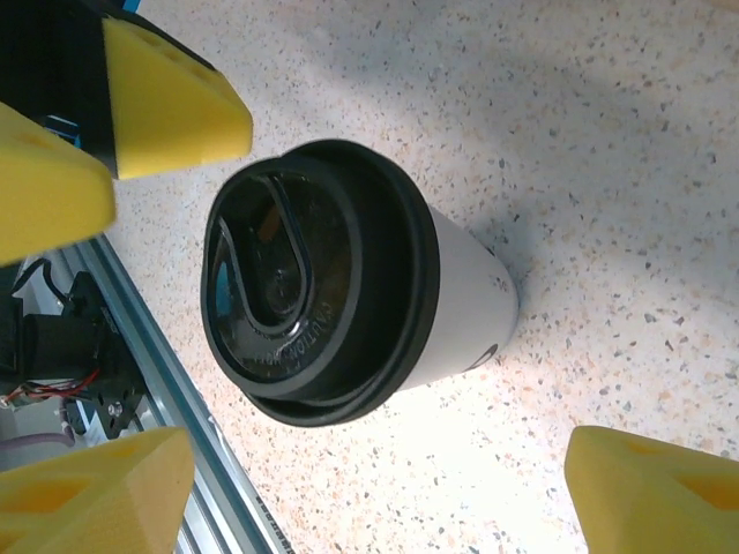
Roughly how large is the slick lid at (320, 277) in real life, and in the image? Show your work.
Actual size ≈ 8.1 cm
Edge pixels: (320, 141), (320, 425)
Size in pixels = 425 − 141 = 284 px
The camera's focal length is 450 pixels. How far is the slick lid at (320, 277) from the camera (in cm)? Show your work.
Distance from the camera = focal length × actual size ÷ size in pixels = 450 × 8.1 ÷ 284 = 12.8 cm
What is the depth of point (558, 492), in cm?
18.9
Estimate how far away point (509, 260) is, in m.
0.215
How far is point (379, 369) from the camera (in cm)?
12.0
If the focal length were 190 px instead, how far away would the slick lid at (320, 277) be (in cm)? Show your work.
Distance from the camera = focal length × actual size ÷ size in pixels = 190 × 8.1 ÷ 284 = 5.4 cm
